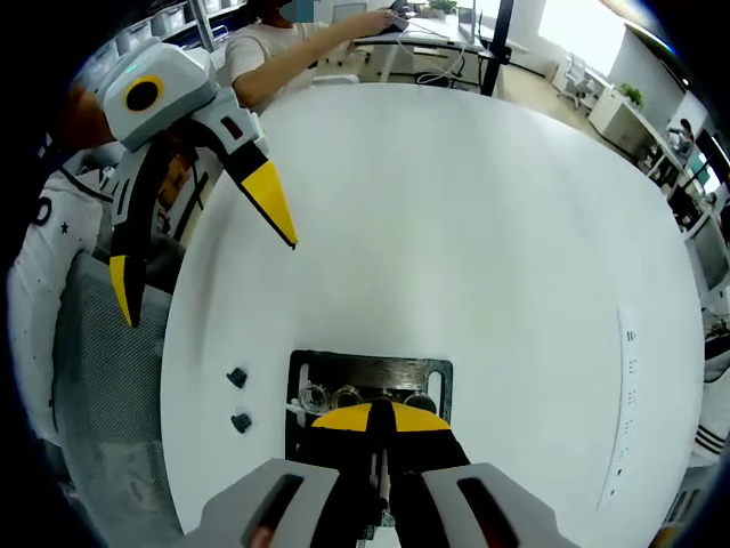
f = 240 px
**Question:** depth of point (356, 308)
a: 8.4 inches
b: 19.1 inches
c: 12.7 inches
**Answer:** a: 8.4 inches

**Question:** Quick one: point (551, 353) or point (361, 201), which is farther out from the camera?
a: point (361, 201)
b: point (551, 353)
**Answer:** a: point (361, 201)

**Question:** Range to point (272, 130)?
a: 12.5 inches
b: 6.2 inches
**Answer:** a: 12.5 inches

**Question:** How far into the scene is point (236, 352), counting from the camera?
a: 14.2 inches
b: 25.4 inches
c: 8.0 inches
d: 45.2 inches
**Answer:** c: 8.0 inches

